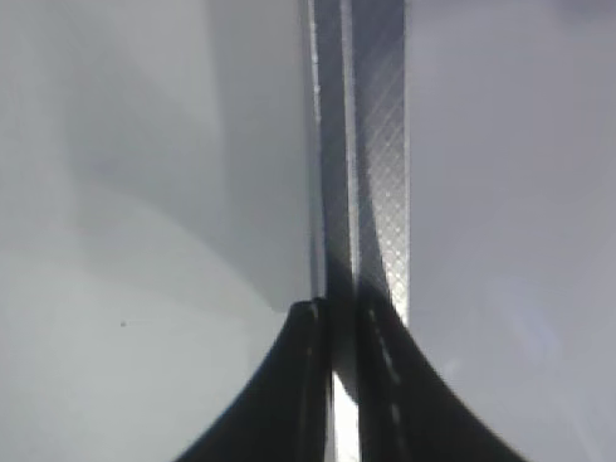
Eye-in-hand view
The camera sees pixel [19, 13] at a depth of 11 cm.
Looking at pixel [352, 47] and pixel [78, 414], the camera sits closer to pixel [352, 47].
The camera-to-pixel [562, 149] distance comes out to 13 cm.
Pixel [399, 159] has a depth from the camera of 12 cm.
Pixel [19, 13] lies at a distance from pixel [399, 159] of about 8 cm.
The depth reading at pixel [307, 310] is 11 cm.
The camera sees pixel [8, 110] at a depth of 12 cm.
